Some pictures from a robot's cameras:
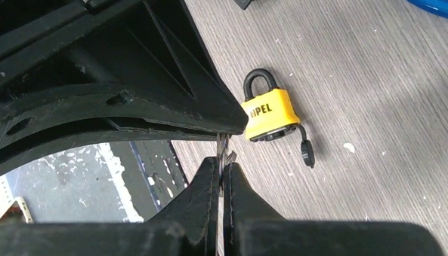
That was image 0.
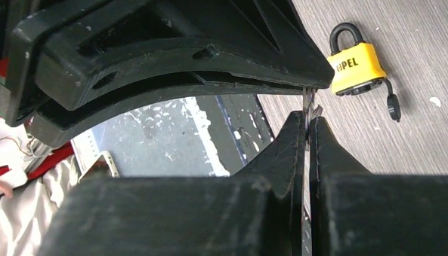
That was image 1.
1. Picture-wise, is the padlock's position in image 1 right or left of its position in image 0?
right
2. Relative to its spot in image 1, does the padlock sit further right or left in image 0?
left
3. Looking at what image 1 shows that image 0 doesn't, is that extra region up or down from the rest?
down
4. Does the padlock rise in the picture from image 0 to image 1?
yes
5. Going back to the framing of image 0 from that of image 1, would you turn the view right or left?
right
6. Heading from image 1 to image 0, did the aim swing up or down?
up
